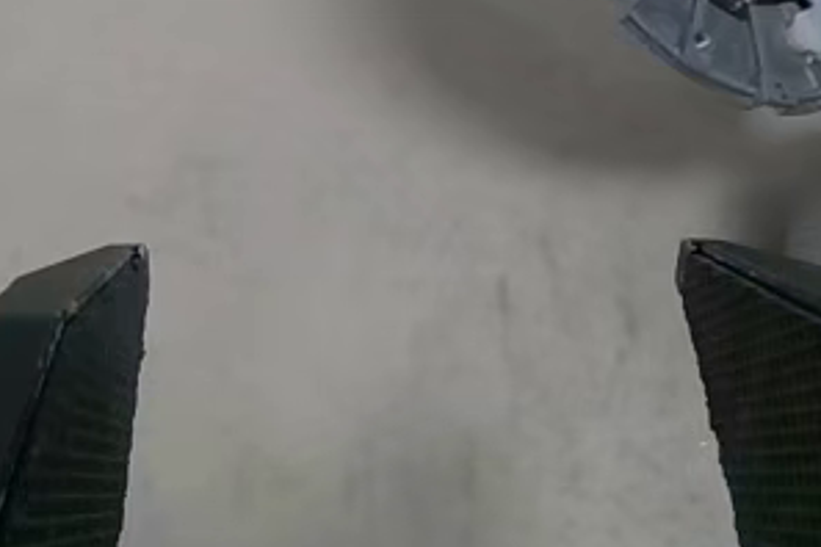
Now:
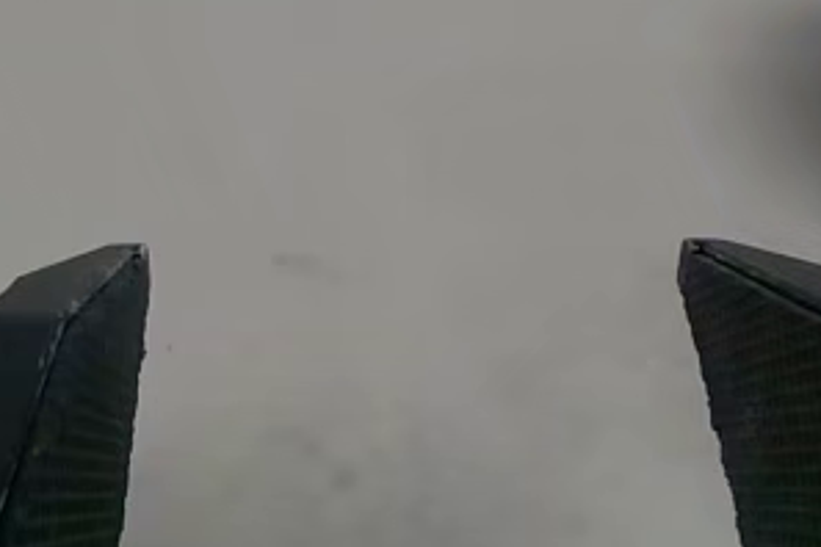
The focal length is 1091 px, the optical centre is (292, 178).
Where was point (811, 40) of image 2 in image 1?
out of view
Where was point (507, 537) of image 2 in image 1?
out of view
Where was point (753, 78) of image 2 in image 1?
out of view
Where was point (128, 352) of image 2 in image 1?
on the gripper
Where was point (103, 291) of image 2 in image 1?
on the gripper
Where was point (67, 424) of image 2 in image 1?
on the gripper
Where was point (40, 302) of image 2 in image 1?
on the gripper
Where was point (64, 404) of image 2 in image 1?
on the gripper
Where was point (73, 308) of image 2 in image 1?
on the gripper
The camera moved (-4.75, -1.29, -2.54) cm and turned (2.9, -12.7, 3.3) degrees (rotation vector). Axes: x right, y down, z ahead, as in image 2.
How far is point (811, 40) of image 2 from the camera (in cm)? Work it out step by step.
In image 1: out of view, so can't triangulate
Depth by eye ≈ 24.9 cm
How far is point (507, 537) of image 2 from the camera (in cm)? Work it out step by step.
In image 1: out of view, so can't triangulate
Depth by eye ≈ 16.6 cm
